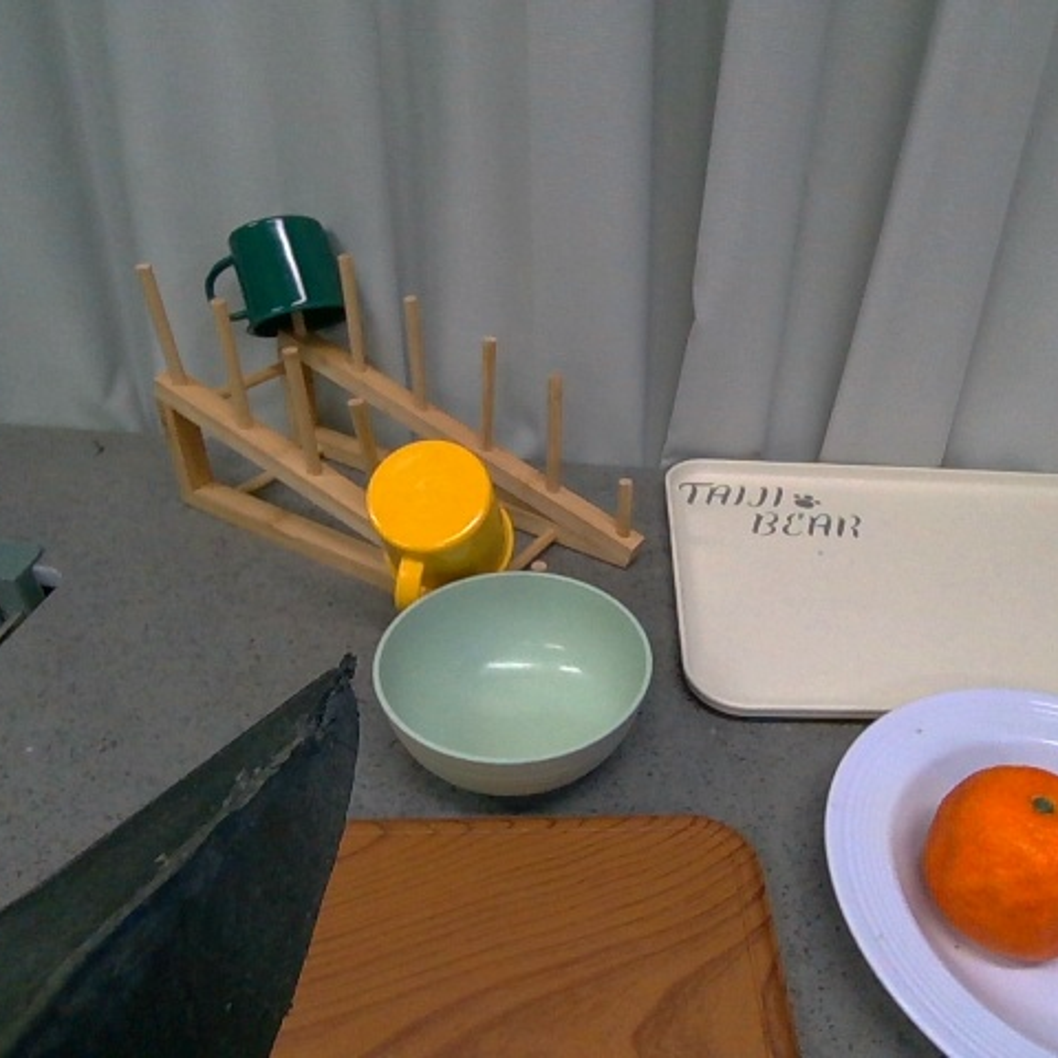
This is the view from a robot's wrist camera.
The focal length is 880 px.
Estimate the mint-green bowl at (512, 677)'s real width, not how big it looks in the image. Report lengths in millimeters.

Somewhere near 133 mm.

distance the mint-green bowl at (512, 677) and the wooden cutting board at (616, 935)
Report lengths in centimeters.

It comes to 16.3 cm.

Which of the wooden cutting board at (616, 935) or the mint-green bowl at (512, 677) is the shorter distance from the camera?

The closer one is the wooden cutting board.

